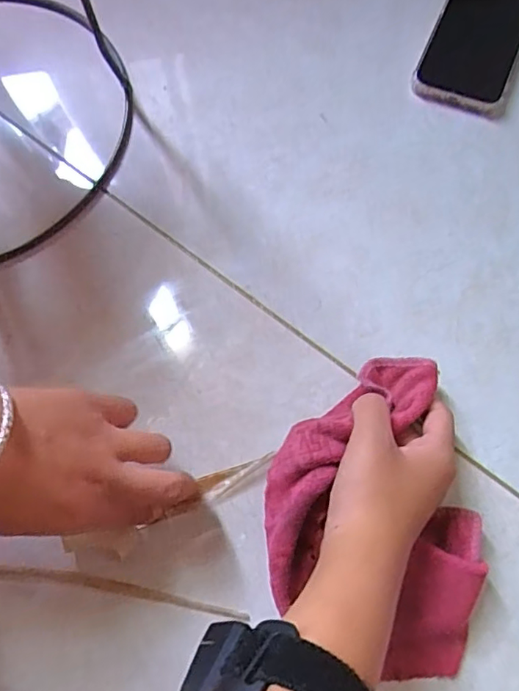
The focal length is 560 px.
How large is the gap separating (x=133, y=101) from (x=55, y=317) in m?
0.19

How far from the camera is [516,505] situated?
0.35 metres

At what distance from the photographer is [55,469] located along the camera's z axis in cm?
26.1

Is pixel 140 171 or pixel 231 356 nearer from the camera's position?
pixel 231 356

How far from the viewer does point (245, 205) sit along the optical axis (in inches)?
16.81

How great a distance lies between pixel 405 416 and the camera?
1.093ft

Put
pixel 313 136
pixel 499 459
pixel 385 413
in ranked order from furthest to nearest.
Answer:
pixel 313 136 > pixel 499 459 > pixel 385 413

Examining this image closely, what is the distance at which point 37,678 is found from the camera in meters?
0.33

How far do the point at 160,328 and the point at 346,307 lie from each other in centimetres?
13.4

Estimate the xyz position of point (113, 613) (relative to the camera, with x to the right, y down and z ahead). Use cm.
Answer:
(-8.8, 16.1, 34.0)

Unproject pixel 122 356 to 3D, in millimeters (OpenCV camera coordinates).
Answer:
(-96, 7, 396)

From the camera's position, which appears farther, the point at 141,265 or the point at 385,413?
the point at 141,265

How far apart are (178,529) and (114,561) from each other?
0.04 meters

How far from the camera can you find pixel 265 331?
39.4 centimetres

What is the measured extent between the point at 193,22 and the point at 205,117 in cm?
10.8

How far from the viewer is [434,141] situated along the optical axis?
1.417 ft

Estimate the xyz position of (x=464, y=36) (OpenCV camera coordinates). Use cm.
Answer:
(16.8, -25.4, 45.3)

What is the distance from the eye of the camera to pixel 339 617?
0.751 ft

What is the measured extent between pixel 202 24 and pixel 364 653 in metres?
0.50

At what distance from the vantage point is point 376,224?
414 millimetres

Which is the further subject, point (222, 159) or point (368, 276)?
point (222, 159)

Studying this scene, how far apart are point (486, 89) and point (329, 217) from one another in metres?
0.17

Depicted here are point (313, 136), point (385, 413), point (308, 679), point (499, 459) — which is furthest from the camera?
point (313, 136)
